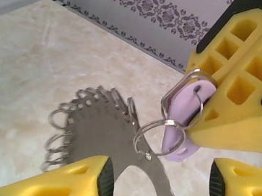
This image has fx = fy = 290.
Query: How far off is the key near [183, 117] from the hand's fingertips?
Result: 0.032m
